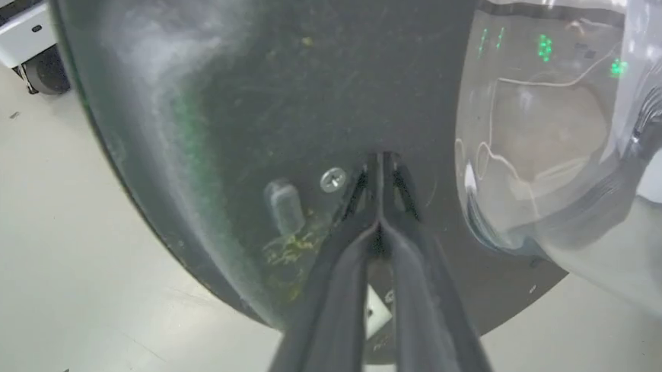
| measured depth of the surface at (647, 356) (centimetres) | 44.4 |
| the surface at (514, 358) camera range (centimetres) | 51.3 |
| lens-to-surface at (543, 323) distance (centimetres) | 52.0 |
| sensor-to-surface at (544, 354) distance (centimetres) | 49.9 |
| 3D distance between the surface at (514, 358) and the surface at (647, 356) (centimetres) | 17.0 |
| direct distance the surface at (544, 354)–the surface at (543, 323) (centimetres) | 4.1 |
